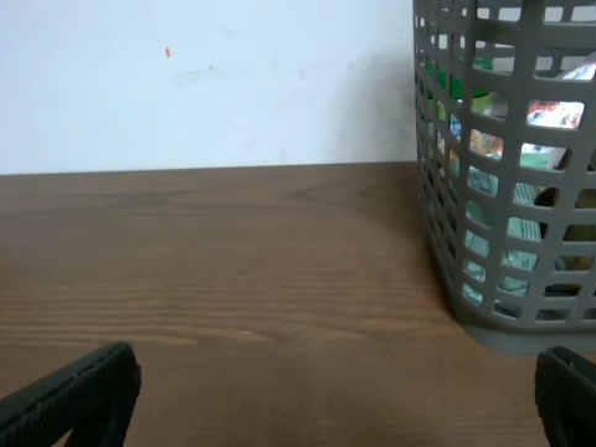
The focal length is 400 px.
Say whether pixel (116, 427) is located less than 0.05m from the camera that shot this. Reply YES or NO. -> NO.
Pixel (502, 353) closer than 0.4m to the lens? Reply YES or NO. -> YES.
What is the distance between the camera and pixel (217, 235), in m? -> Approximately 0.468m.
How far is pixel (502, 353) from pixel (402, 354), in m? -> Approximately 0.075m.
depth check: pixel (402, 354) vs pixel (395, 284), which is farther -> Pixel (395, 284).
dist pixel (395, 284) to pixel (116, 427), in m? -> Approximately 0.306m.
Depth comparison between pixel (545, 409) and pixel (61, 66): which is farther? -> Pixel (61, 66).
